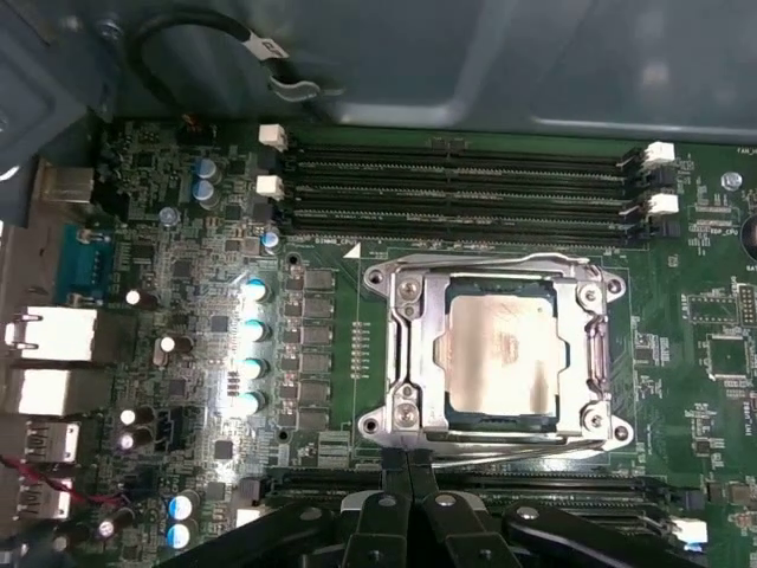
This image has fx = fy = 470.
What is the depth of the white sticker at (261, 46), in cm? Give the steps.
Real span ≈ 1.1 cm
Edges: (250, 39), (279, 59)
Apparent span = √((279 − 250)² + (59 − 39)²) = 35 px
Depth = focal length × real span ÷ apparent span = 470 × 1.1 ÷ 35 = 14.8 cm
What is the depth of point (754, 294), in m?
0.186
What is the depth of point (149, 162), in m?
0.187
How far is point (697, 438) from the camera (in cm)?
17.6
